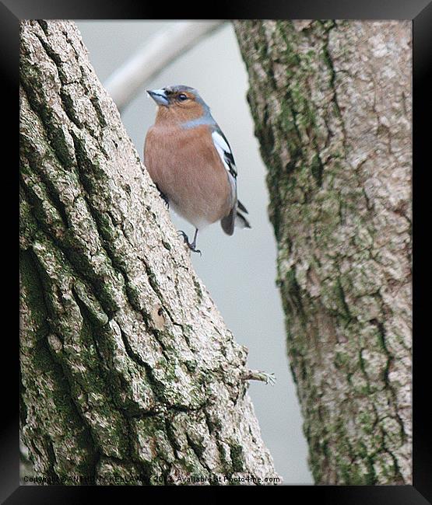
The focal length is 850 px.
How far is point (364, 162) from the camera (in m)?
0.70
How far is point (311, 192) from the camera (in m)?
0.71
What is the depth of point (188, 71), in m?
0.71
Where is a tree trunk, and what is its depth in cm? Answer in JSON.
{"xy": [114, 301], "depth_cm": 61.3}
